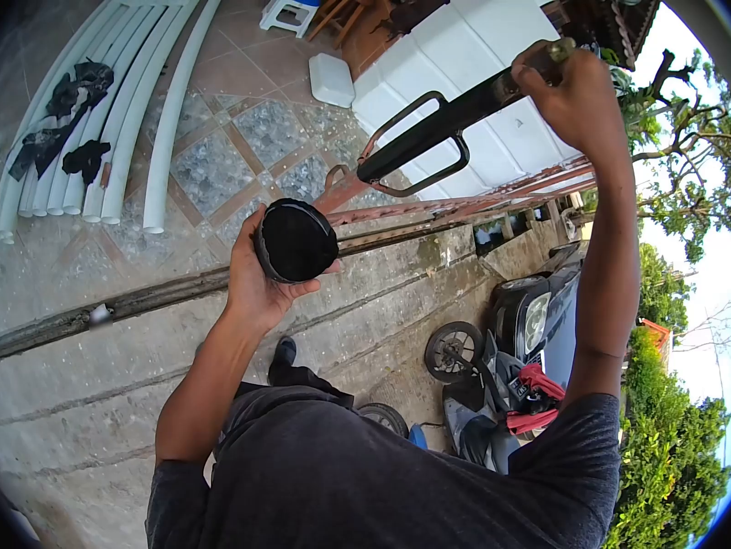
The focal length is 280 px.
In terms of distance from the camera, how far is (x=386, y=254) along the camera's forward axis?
1819 millimetres

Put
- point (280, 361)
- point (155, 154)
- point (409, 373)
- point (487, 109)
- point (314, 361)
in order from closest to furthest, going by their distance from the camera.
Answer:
point (487, 109) → point (155, 154) → point (280, 361) → point (314, 361) → point (409, 373)

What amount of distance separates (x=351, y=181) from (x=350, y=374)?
4.527ft

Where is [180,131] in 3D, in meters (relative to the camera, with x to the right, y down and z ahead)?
(-0.832, -0.634, 0.939)

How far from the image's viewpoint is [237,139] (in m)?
1.129

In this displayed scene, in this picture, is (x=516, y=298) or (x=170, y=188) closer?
(x=170, y=188)

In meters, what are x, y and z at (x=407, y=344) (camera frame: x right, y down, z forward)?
(0.296, 0.491, 1.928)

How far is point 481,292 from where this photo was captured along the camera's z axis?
8.455ft

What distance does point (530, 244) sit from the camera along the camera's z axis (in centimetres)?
331.3

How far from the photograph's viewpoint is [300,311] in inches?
56.29

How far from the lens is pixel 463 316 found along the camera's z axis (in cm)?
229.9

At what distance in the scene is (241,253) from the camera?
249 mm

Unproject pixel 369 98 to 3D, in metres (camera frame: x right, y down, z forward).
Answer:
(0.024, -1.001, 1.384)

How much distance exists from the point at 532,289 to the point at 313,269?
2.584 metres

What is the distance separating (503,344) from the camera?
6.849ft

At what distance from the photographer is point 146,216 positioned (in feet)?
2.530

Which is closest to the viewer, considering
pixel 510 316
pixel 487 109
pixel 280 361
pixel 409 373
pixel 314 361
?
pixel 487 109

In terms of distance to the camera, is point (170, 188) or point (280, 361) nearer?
point (170, 188)

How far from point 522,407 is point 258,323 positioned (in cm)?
150.2

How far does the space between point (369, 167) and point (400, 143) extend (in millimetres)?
72

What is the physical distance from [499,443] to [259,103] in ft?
7.919

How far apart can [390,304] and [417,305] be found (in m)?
0.262
